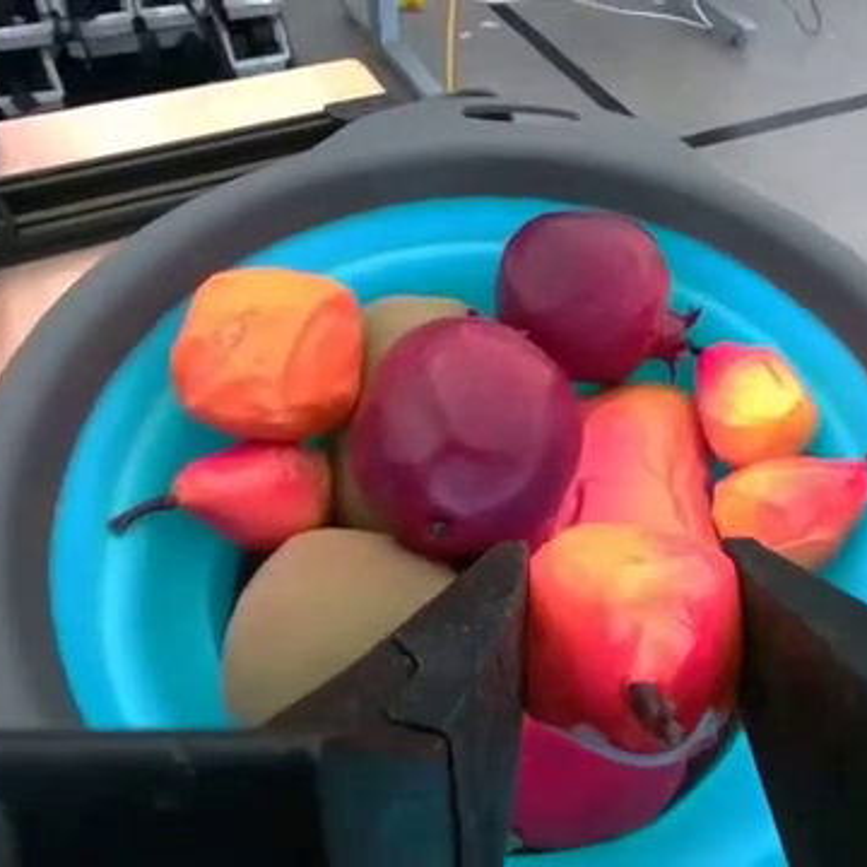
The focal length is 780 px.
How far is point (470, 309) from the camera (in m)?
0.201
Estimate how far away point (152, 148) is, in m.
0.574
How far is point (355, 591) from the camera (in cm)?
13.9
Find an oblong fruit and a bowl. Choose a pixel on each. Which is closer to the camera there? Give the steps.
Oblong fruit: pixel (632, 600), depth ≈ 8.8 cm
Bowl: pixel (13, 482), depth ≈ 13.9 cm
Compare the depths: 8.8 < 13.9
Answer: oblong fruit
